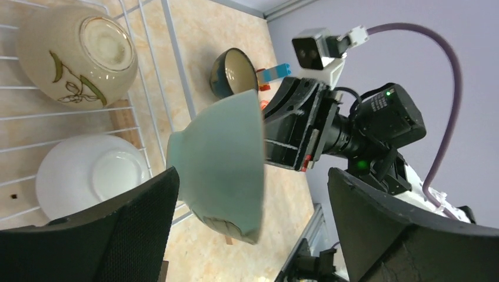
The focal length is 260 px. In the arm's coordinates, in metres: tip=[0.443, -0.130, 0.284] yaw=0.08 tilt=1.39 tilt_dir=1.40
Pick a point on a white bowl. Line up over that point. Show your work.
White bowl: pixel (92, 168)
Where the gripper would land: (235, 177)
Offset right in the picture: about -0.017 m
Offset up in the picture: about 0.029 m
Picture right, in the arm's axes = (cos(yaw), sin(yaw)) = (cos(0.08), sin(0.08)) = (0.997, 0.080)
Picture up, in the arm's axes = (-sin(yaw), cos(yaw)) = (-0.080, 0.997)
Move = offset right * picture right + offset up * picture up = -0.017 * (0.997, 0.080) + 0.029 * (-0.080, 0.997) = (-0.019, 0.028) m
New position = tip + move = (0.443, -0.130) + (-0.019, 0.028) = (0.424, -0.102) m
Length of the move = sqrt((-0.019)^2 + 0.028^2) = 0.034 m
Lined up before the move (within 0.02 m)? 0.034 >= 0.02, so no
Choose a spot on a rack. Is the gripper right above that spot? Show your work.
Rack: pixel (30, 113)
Where the gripper would land: (235, 177)
Offset right in the picture: about -0.065 m
Offset up in the picture: about 0.092 m
Picture right, in the arm's axes = (cos(yaw), sin(yaw)) = (cos(0.08), sin(0.08)) = (0.997, 0.080)
Picture up, in the arm's axes = (-sin(yaw), cos(yaw)) = (-0.080, 0.997)
Move = offset right * picture right + offset up * picture up = -0.065 * (0.997, 0.080) + 0.092 * (-0.080, 0.997) = (-0.072, 0.087) m
New position = tip + move = (0.443, -0.130) + (-0.072, 0.087) = (0.371, -0.043) m
Length of the move = sqrt((-0.072)^2 + 0.087^2) = 0.113 m
Lined up (within 0.02 m)? 0.113 >= 0.02, so no
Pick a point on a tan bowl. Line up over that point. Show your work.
Tan bowl: pixel (77, 54)
Where the gripper would land: (235, 177)
Offset right in the picture: about -0.061 m
Offset up in the picture: about 0.132 m
Picture right, in the arm's axes = (cos(yaw), sin(yaw)) = (cos(0.08), sin(0.08)) = (0.997, 0.080)
Picture up, in the arm's axes = (-sin(yaw), cos(yaw)) = (-0.080, 0.997)
Move = offset right * picture right + offset up * picture up = -0.061 * (0.997, 0.080) + 0.132 * (-0.080, 0.997) = (-0.071, 0.127) m
New position = tip + move = (0.443, -0.130) + (-0.071, 0.127) = (0.372, -0.003) m
Length of the move = sqrt((-0.071)^2 + 0.127^2) = 0.145 m
Lined up before the move (within 0.02 m)? 0.145 >= 0.02, so no
